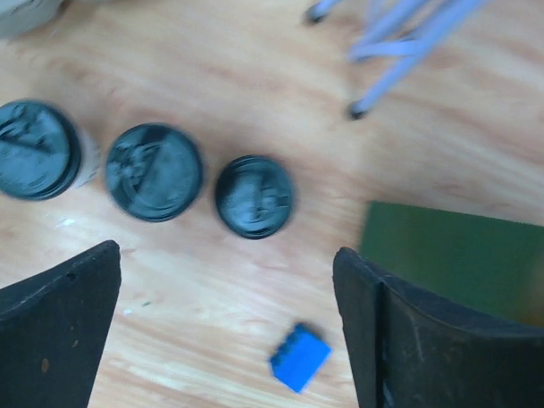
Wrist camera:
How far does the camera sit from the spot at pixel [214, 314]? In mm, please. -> roughly 457 mm
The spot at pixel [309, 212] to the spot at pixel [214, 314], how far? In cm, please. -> roughly 16.7 cm
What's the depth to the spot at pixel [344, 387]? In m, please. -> roughly 0.482 m
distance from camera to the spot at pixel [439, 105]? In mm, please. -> roughly 485 mm
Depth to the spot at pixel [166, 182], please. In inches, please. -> roughly 12.9 in
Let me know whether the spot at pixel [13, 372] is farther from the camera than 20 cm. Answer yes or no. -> no
